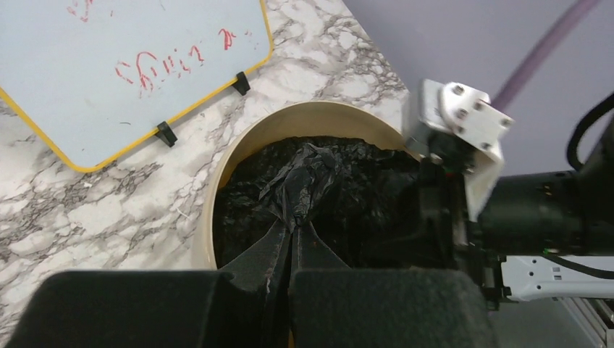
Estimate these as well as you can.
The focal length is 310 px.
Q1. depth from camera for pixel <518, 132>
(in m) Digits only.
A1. 0.660

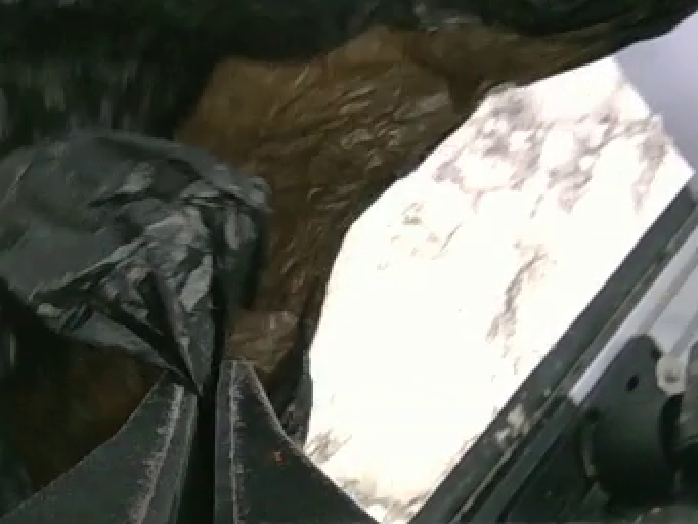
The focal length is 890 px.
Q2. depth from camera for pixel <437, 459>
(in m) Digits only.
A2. 0.500

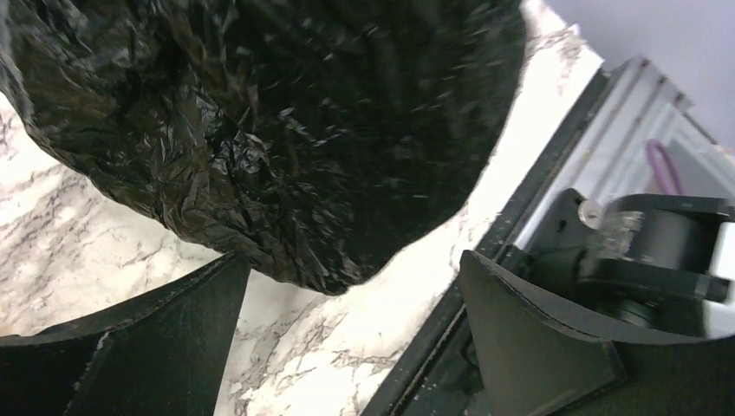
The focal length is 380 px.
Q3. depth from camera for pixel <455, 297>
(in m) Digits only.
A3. 0.317

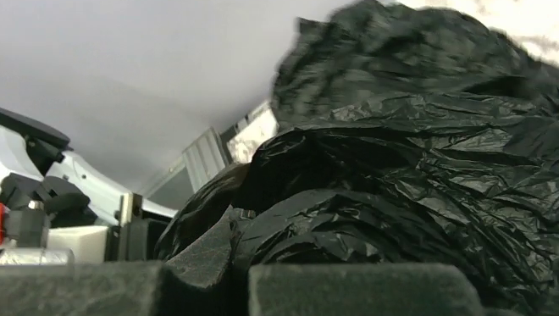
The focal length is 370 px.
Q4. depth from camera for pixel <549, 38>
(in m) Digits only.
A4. 0.505

